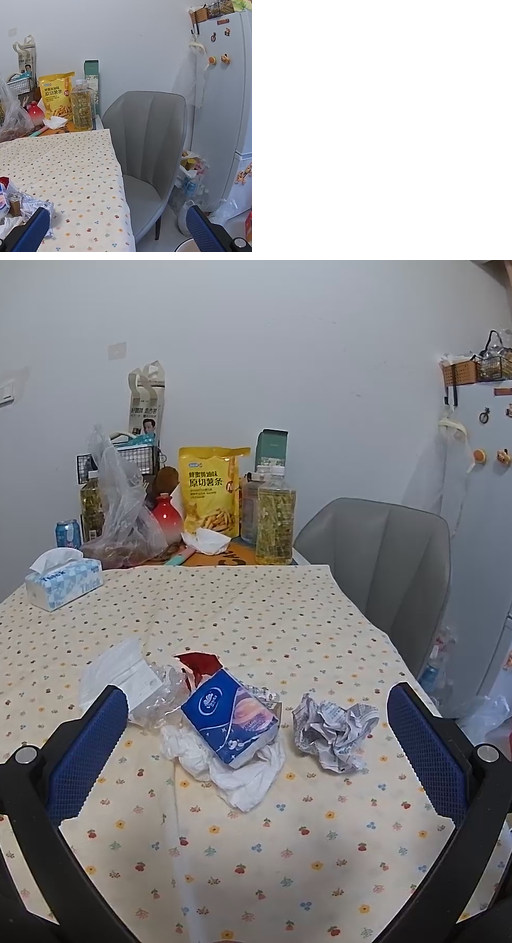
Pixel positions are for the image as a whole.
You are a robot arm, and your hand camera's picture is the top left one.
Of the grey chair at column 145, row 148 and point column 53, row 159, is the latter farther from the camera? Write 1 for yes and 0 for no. 0
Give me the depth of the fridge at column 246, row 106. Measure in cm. 77.0 cm
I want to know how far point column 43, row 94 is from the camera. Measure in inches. 34.0 in
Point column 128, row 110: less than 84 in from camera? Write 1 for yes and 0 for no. 1
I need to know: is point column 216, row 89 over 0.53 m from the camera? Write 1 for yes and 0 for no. 1
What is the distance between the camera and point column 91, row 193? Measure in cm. 33.7 cm
